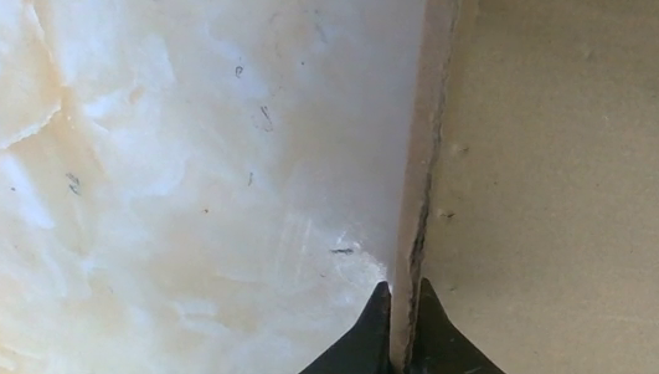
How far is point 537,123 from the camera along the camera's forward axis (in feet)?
0.424

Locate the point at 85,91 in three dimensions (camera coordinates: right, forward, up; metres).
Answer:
(-0.067, 0.160, 0.026)

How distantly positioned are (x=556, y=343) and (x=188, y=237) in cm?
11.5

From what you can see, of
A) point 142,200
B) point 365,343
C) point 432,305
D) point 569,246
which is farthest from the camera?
point 142,200

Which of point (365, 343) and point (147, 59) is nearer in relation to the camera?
point (365, 343)

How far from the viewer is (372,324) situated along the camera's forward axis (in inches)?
4.14

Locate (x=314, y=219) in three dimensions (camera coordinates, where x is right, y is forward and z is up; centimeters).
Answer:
(-0.4, 15.5, -0.9)

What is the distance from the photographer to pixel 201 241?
168mm

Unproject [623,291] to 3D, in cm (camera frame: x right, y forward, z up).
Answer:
(8.1, 13.7, -2.9)

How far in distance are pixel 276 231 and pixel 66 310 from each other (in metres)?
0.085

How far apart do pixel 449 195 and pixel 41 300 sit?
144 millimetres

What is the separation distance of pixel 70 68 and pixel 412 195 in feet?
0.328

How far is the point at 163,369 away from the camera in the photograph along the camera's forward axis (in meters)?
0.191

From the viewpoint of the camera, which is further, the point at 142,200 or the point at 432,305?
the point at 142,200

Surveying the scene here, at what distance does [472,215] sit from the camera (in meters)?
0.142

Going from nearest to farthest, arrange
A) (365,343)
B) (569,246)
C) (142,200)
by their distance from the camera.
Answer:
1. (365,343)
2. (569,246)
3. (142,200)

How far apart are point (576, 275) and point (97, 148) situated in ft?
0.463

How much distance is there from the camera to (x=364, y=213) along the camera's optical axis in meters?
0.150

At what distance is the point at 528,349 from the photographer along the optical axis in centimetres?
15.1

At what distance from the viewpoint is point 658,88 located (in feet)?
0.388

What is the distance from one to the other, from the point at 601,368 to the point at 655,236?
4.5 cm

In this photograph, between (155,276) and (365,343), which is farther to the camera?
(155,276)

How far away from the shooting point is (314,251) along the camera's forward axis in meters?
0.159
